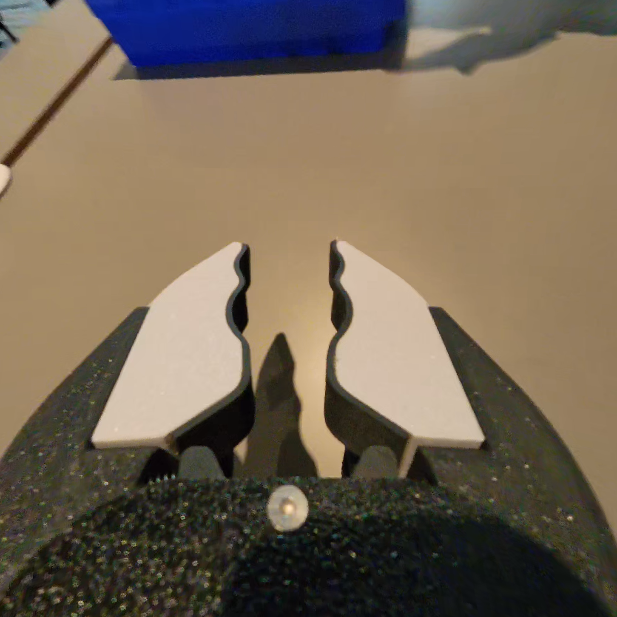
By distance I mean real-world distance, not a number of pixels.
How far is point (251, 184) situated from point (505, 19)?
0.850 ft

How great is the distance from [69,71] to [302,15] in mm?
288

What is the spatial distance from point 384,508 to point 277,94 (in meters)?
0.318

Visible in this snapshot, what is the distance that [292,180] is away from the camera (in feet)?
0.793

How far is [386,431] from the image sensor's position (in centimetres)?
6.9

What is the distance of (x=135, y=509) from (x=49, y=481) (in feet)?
0.060

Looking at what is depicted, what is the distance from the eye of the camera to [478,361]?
8.3cm

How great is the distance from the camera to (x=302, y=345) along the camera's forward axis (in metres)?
0.194

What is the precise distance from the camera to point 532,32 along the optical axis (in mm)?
264

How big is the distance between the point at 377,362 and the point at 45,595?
0.065 m

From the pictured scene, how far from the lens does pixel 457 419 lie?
7.1cm

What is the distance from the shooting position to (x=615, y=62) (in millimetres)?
238

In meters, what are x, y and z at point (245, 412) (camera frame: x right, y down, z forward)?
(-0.014, 0.021, 0.075)

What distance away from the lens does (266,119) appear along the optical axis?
27.2cm

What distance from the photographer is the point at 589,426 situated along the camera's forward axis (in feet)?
0.531

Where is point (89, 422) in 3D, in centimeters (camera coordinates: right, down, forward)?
(-4.2, 2.1, 6.5)

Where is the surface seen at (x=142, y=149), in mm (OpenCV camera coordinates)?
(-148, -142, 282)

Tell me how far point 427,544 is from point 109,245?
0.873 ft
